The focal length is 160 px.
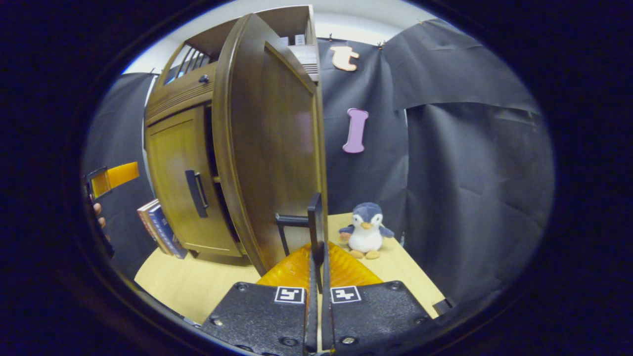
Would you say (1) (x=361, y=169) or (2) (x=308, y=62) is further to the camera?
(1) (x=361, y=169)

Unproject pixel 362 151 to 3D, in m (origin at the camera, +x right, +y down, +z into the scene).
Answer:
(0.292, -0.227, 0.990)

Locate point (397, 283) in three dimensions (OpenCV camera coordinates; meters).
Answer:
(0.043, 0.062, 0.060)

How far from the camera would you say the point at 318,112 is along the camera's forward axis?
31.4 cm

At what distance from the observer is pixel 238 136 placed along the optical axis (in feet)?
0.330

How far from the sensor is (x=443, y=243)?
1.749ft

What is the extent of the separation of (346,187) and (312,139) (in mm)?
793

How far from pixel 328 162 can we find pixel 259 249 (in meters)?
0.918

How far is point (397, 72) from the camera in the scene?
27.68 inches

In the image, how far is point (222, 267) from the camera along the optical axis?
0.472 metres

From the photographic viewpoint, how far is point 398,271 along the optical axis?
15.79 inches

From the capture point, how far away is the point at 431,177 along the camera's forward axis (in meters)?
0.666

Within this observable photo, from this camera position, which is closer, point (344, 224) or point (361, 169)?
point (344, 224)

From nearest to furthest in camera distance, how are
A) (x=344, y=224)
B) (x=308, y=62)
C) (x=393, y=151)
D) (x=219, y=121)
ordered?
(x=219, y=121) < (x=308, y=62) < (x=344, y=224) < (x=393, y=151)

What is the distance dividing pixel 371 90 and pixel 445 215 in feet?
3.170

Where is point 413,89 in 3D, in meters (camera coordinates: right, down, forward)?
(0.526, -0.577, 0.612)

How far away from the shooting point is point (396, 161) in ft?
3.252

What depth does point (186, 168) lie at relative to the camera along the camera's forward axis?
31.5cm

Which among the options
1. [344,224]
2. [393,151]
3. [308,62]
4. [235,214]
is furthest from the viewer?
[393,151]

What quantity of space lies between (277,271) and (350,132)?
3.232 ft

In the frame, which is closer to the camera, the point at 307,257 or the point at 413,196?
the point at 307,257

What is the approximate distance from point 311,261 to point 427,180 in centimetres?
85.8

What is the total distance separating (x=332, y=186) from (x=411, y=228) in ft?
2.126
